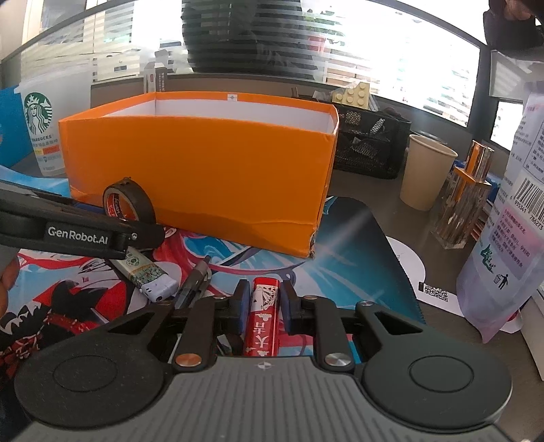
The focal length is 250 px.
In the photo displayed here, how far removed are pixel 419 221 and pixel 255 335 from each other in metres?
0.280

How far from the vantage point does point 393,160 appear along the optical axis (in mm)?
381

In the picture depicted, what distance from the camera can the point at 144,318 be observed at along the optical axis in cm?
7.7

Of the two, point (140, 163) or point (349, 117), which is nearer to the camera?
point (140, 163)

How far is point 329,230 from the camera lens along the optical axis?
24.9 centimetres

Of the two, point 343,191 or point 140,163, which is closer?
point 140,163

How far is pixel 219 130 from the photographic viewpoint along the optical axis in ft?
0.543

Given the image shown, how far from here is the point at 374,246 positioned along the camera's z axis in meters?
0.233

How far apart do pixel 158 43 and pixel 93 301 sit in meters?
0.528

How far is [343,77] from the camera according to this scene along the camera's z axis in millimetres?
413

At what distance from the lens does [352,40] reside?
1.206 feet

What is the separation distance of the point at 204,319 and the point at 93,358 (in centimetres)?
3.8

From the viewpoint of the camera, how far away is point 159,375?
0.047 m

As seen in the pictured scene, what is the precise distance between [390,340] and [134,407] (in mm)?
67

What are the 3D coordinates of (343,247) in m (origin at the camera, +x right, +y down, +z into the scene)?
(0.075, 0.020, 0.227)

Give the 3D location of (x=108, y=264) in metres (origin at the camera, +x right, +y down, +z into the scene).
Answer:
(-0.129, 0.032, 0.183)

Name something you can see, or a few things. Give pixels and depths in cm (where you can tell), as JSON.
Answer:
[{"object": "dark pen", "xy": [194, 286], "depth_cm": 16.7}, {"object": "plastic pouch", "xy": [510, 238]}, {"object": "orange box", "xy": [204, 170], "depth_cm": 18.5}, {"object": "lighter", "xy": [146, 275], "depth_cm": 16.7}, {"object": "red playing-card box", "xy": [264, 326], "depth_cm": 11.5}, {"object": "black mesh organizer", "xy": [371, 146]}]
